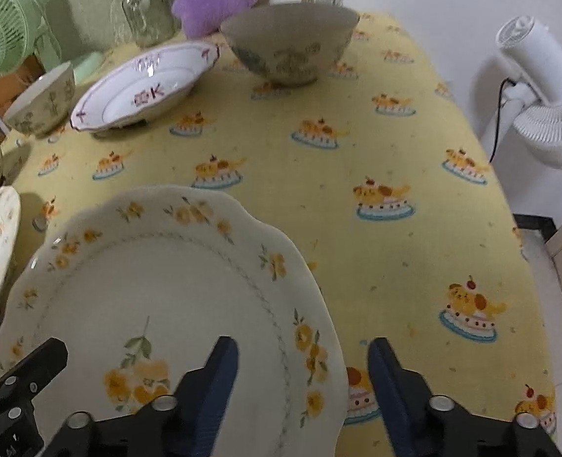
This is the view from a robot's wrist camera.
> Who's farther from the camera here, pixel [358, 85] or pixel [199, 244]?
pixel [358, 85]
> How far off is pixel [328, 18] from whoever took this picture?
10.0 inches
> Pixel [379, 315] — depth?
5.7 inches
> Where along the depth axis is pixel [218, 218], counting from the camera?
6.1 inches
> Of pixel [288, 313] and pixel [243, 134], which is a longer way from the camera?
pixel [243, 134]
> What's the 3D distance pixel [243, 134] to pixel [218, 218]?
4.4 inches
> So how far is pixel [358, 85] from pixel [379, 315]?
8.9 inches
